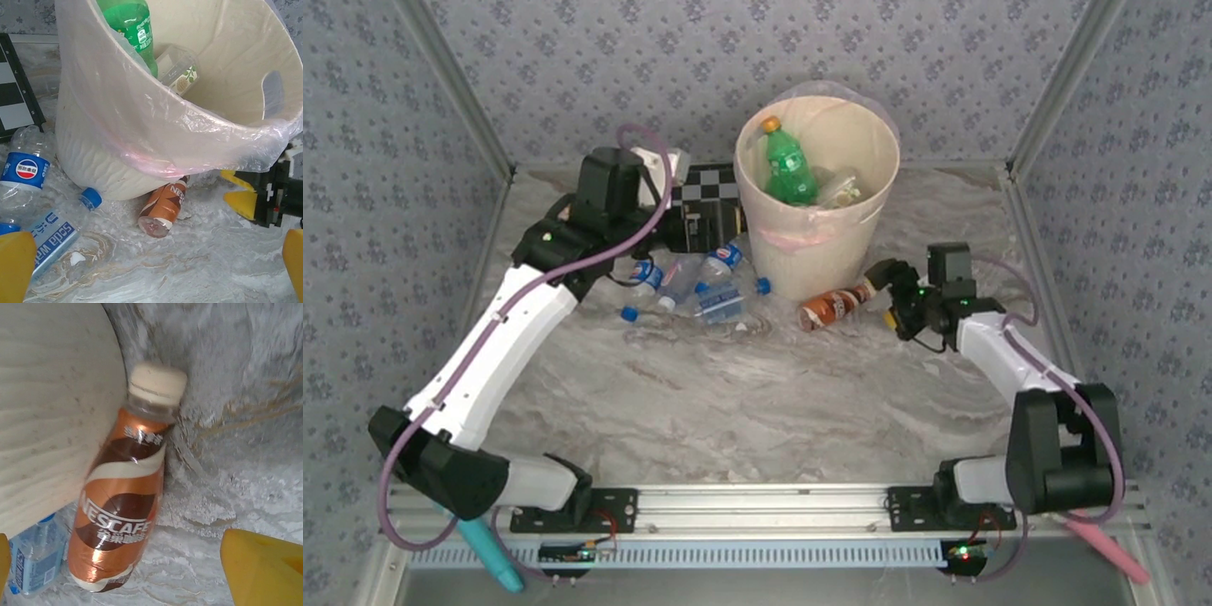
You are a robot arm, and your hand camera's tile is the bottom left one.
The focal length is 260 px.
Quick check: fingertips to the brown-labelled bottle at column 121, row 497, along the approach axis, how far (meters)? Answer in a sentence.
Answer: It's 0.062 m.
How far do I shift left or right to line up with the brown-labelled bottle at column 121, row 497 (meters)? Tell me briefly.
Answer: 0.005 m to the right.
